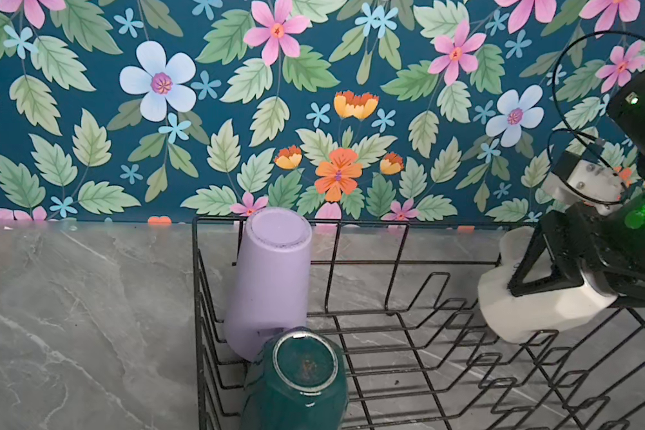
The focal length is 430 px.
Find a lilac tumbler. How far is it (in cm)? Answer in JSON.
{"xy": [267, 283], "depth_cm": 37.8}
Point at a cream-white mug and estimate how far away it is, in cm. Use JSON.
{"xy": [535, 303], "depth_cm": 43.1}
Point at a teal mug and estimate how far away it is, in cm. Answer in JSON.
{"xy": [293, 409], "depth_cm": 28.7}
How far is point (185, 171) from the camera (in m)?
0.589
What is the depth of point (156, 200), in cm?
60.5
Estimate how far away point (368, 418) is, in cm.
42.1
